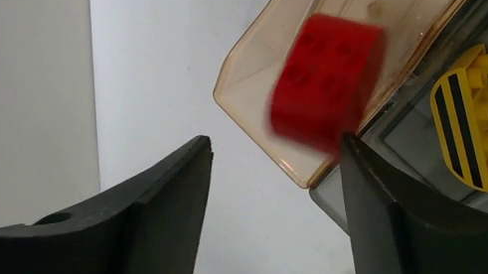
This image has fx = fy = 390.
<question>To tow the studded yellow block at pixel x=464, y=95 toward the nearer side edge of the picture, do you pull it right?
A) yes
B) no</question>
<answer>A)</answer>
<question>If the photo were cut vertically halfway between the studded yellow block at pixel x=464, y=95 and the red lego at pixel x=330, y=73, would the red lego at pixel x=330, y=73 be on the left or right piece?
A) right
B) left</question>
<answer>B)</answer>
